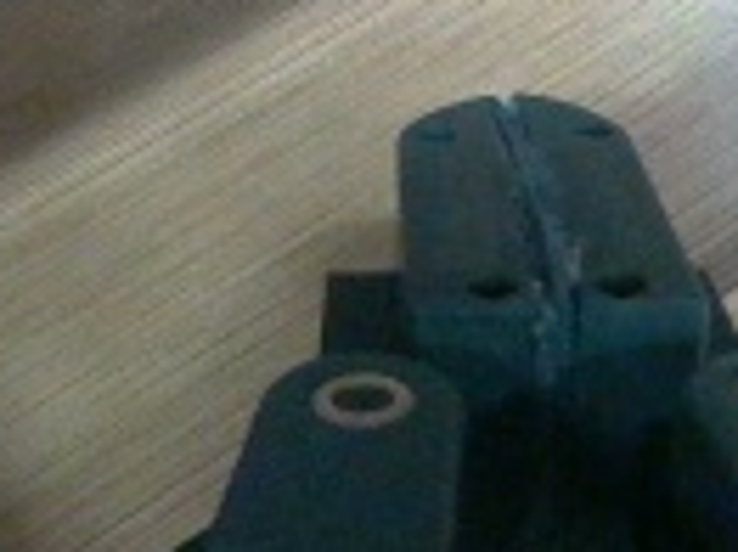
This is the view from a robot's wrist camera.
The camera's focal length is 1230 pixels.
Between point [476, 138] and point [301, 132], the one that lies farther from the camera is point [301, 132].
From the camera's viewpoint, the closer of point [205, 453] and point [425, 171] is point [425, 171].
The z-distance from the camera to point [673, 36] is 13 cm.
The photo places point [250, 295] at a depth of 12 cm.
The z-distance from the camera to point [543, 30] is 13 cm.
